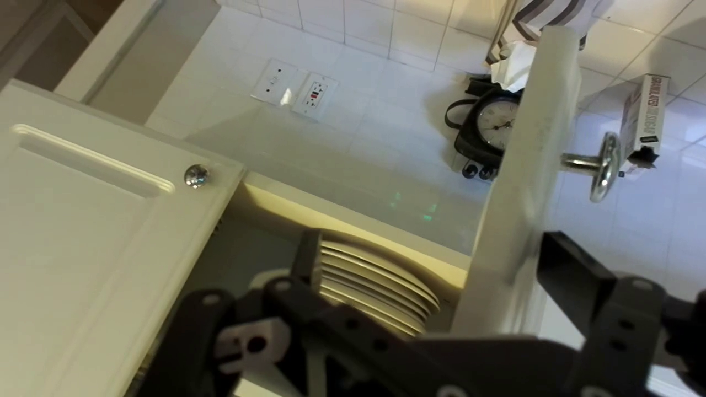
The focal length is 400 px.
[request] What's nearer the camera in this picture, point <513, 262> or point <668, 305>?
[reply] Point <668, 305>
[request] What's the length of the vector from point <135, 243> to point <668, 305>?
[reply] 50.0 cm
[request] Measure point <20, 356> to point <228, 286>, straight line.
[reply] 32.2 cm
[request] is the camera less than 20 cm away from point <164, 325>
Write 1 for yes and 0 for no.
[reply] 0
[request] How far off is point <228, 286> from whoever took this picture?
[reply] 72.6 cm
